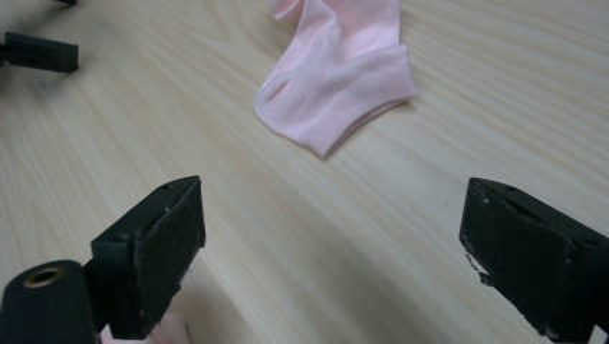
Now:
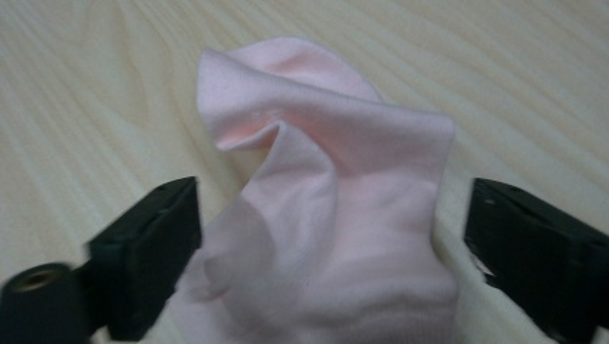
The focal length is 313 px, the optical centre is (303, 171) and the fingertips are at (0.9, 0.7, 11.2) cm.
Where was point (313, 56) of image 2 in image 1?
out of view
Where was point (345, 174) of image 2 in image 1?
[347, 34]
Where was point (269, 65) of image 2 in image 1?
out of view
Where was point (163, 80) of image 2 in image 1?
[235, 18]
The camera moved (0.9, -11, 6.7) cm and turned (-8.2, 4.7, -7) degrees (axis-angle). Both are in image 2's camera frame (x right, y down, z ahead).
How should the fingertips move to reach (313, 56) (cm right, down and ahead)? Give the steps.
Same point in image 1: out of view, so can't triangulate
Estimated depth ≈ 11.5 cm
Right of the camera = (x - centre x) · depth / focal length = (313 - 303) · 11.5 / 313 = 0.4 cm
Down from the camera = (y - centre y) · depth / focal length = (56 - 171) · 11.5 / 313 = -4.2 cm
From the fingertips = (right, down, depth) - fingertips = (0.4, -4.2, 11.5) - (0.9, 0.7, 11.2) = (-0.5, -4.9, 0.3) cm
Would the fingertips close on that exact spot? no
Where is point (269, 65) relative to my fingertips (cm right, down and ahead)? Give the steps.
Same point in image 1: out of view, so can't triangulate
Estimated depth ≈ 11.4 cm
Right of the camera = (x - centre x) · depth / focal length = (269 - 303) · 11.4 / 313 = -1.2 cm
Down from the camera = (y - centre y) · depth / focal length = (65 - 171) · 11.4 / 313 = -3.9 cm
From the fingertips = (right, down, depth) - fingertips = (-1.2, -3.9, 11.4) - (0.9, 0.7, 11.2) = (-2.1, -4.6, 0.2) cm
Would the fingertips close on that exact spot? no
